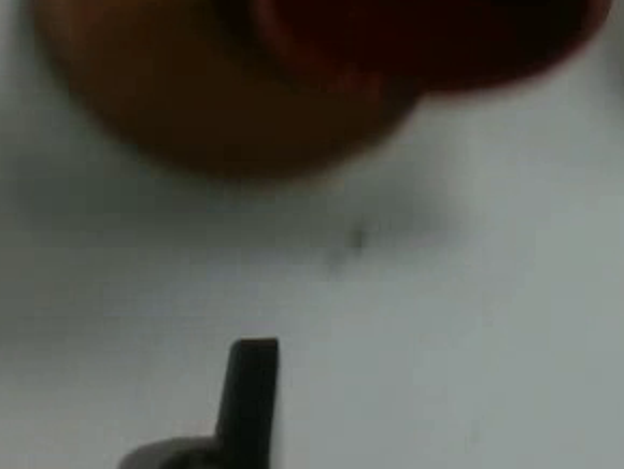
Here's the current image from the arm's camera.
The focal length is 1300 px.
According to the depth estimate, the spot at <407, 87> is 38 centimetres from the camera.
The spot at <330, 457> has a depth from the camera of 39 centimetres.
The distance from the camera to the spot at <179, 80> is 43 centimetres.
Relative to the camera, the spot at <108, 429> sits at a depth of 40 centimetres.
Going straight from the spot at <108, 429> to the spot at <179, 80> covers 11 centimetres.
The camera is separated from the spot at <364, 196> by 42 centimetres.
